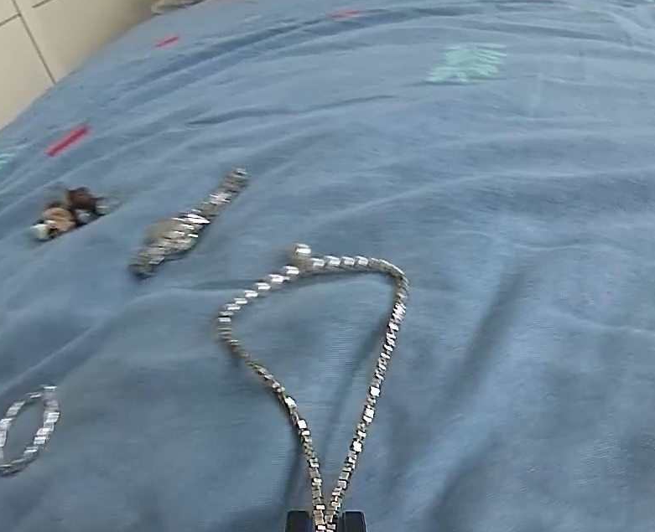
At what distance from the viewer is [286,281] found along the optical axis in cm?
19.0

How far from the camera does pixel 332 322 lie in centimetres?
16.7

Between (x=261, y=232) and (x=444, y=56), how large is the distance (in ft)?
0.758

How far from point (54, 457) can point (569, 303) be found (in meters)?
0.185

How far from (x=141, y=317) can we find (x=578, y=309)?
0.162 m

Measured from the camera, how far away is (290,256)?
201 millimetres

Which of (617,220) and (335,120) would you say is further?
(335,120)

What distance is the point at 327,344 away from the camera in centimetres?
16.0

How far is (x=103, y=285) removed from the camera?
231 millimetres

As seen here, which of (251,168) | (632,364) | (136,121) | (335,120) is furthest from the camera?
(136,121)

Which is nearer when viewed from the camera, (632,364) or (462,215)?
(632,364)

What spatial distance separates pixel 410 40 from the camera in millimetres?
409

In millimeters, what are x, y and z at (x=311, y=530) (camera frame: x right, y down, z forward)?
(-4, 57, 102)

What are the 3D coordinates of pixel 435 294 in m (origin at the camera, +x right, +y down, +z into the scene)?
(0.035, 0.009, 0.166)

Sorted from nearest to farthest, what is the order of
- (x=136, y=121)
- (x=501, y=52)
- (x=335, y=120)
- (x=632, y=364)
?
(x=632, y=364)
(x=335, y=120)
(x=501, y=52)
(x=136, y=121)

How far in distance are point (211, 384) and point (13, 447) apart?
9.5 cm

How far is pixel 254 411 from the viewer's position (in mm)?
146

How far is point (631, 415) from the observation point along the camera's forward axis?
0.118 m

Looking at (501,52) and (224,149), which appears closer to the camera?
(224,149)

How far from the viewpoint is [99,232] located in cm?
26.8

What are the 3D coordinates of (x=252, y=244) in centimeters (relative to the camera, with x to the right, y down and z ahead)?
(-3.1, -1.0, 21.7)

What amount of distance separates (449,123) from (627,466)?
7.92 inches

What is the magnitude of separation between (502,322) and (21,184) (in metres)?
0.400
